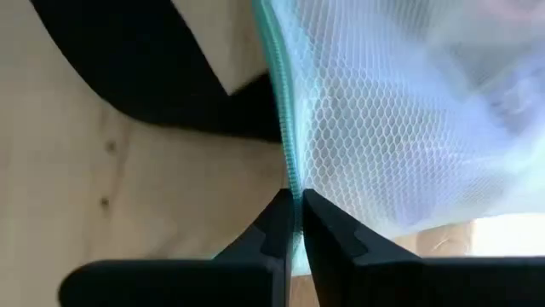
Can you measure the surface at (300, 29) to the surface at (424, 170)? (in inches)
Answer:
About 4.0in.
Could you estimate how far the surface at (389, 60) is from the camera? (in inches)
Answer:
That's 6.0in.
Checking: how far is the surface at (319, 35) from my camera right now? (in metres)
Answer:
0.140m.
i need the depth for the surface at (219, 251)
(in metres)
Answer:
It's 0.143m away.
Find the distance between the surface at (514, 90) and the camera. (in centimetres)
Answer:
Roughly 16.9cm.
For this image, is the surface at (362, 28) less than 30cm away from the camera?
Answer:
Yes.
